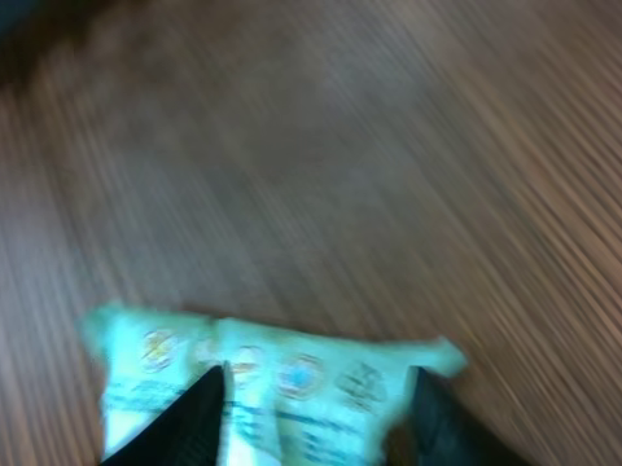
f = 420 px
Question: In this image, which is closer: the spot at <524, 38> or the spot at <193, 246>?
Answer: Pretty sure it's the spot at <524, 38>.

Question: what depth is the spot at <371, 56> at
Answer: 5.8 inches from the camera.

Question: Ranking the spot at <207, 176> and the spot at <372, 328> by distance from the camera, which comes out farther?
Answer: I'd go with the spot at <207, 176>.

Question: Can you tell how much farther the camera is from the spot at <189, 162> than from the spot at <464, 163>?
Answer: The spot at <189, 162> is 1.2 inches farther back.

